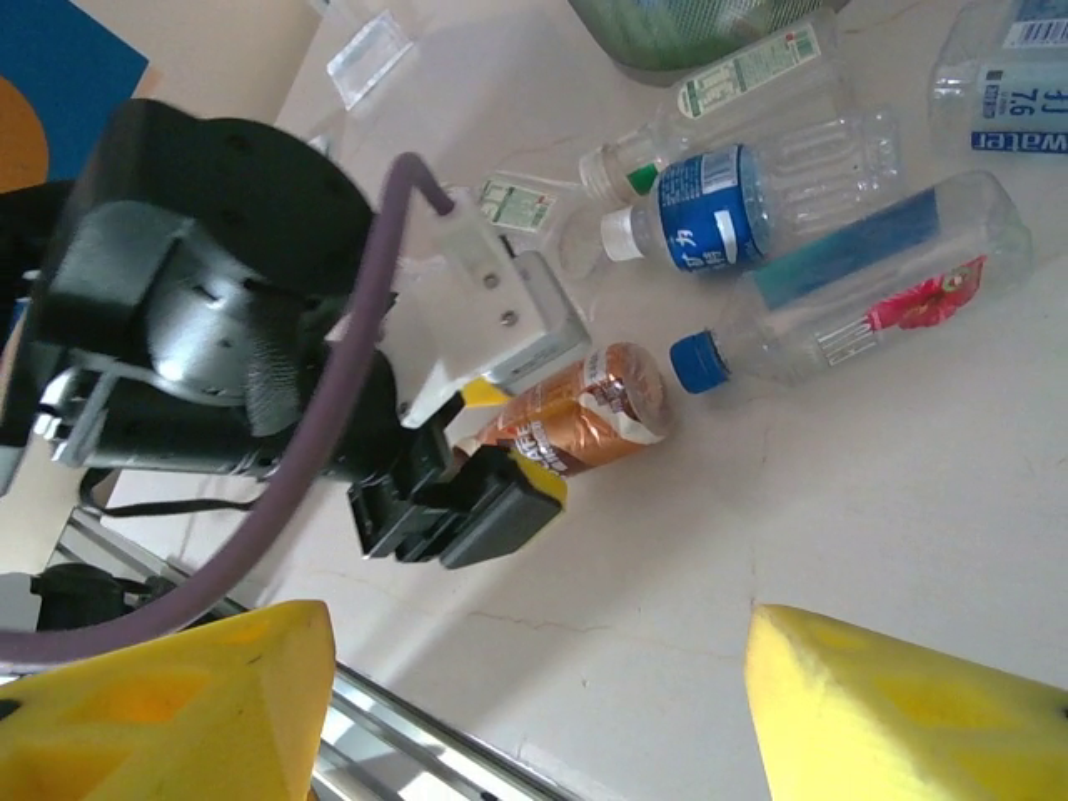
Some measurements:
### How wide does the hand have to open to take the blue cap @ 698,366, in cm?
The width across the blue cap @ 698,366 works out to 2.4cm.

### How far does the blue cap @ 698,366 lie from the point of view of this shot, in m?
From the viewpoint of this photo, the blue cap @ 698,366 is 0.340m away.

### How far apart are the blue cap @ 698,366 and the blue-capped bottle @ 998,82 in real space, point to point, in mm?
The blue-capped bottle @ 998,82 lies at a distance from the blue cap @ 698,366 of about 182mm.

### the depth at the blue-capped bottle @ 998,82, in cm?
The blue-capped bottle @ 998,82 has a depth from the camera of 29.2cm.

